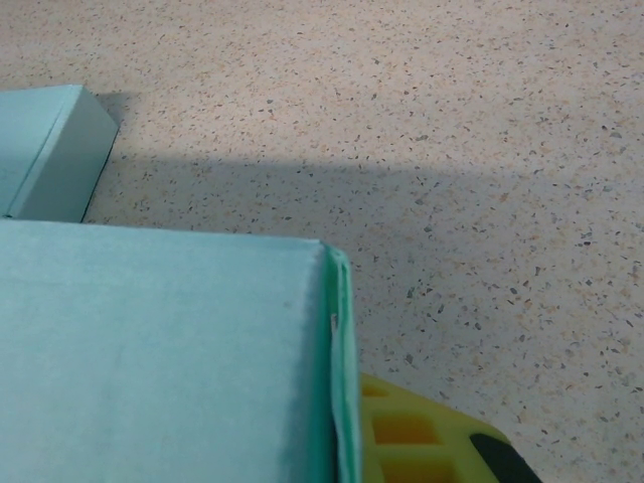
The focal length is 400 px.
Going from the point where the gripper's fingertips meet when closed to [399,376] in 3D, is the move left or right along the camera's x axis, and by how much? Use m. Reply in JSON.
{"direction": "right", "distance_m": 0.033}

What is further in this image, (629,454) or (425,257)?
(425,257)

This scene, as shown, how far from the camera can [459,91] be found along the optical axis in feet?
0.799

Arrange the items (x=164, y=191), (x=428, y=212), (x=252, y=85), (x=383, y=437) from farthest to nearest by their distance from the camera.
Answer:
(x=252, y=85) > (x=164, y=191) > (x=428, y=212) > (x=383, y=437)

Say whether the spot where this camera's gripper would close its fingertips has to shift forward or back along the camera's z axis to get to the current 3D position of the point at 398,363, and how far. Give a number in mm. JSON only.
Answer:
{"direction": "forward", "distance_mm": 88}

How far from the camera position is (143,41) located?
0.333m

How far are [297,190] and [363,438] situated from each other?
184 mm

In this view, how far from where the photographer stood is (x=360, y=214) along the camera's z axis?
21.9cm

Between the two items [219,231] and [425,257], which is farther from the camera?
[219,231]

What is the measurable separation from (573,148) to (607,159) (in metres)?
0.017

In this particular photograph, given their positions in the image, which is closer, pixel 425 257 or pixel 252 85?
pixel 425 257

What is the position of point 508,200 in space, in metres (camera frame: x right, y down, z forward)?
(0.097, -0.023, 0.206)

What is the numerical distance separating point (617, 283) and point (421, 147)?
12.0 cm

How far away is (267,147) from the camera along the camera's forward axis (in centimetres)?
25.4

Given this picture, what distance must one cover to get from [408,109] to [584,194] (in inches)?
4.33

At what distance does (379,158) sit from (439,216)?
0.052 metres

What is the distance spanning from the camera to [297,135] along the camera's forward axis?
0.253 m

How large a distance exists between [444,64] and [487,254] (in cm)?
13.6

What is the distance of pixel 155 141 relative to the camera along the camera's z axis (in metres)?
0.277

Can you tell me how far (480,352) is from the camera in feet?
0.579

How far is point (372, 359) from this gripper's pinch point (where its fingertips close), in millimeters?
96

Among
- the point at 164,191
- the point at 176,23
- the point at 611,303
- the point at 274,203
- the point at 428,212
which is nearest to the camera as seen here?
the point at 611,303

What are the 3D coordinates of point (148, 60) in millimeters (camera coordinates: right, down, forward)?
(-143, -151, 320)

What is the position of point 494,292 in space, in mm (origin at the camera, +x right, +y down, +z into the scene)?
(81, 22, 187)

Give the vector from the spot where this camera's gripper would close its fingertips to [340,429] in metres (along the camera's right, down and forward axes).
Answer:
(0.001, -0.004, -0.028)

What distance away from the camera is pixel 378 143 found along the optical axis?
0.781ft

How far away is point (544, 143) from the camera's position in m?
0.216
